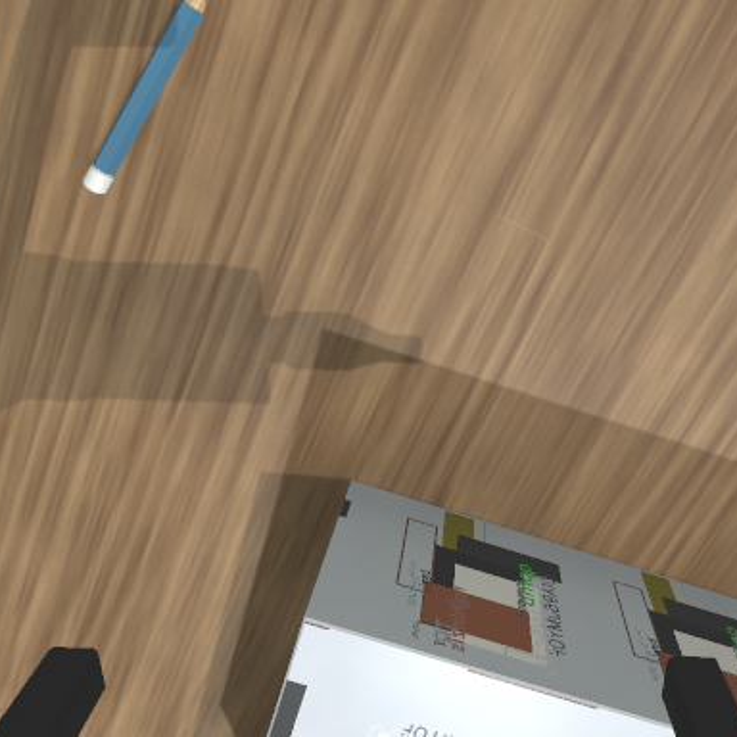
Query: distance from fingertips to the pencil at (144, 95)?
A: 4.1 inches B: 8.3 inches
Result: B
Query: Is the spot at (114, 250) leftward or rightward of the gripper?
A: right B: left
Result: B
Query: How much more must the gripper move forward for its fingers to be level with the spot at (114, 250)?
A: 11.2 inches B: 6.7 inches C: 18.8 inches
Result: B
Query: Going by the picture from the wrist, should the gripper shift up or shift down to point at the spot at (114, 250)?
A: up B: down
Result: A
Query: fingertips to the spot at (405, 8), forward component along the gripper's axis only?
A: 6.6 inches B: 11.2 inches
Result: A
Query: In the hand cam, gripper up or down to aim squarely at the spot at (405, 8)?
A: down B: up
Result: B
